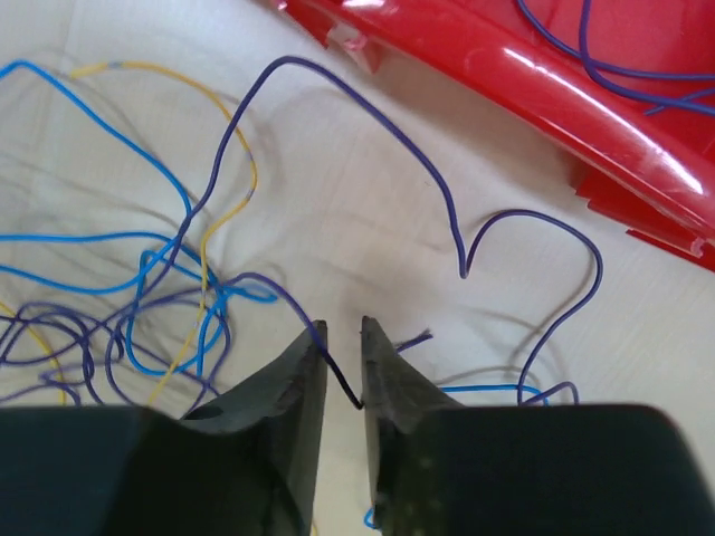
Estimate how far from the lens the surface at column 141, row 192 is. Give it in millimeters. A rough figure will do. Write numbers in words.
one hundred sixty-three millimetres
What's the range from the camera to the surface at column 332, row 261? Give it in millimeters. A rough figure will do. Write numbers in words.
one hundred sixty-six millimetres
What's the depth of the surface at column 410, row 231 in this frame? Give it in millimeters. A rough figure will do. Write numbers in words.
one hundred sixty millimetres
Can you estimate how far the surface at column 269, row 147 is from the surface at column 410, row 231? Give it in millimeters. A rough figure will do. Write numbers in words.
fifty-eight millimetres
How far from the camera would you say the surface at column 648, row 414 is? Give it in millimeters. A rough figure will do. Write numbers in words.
thirty-three millimetres
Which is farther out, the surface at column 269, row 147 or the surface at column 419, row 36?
the surface at column 269, row 147
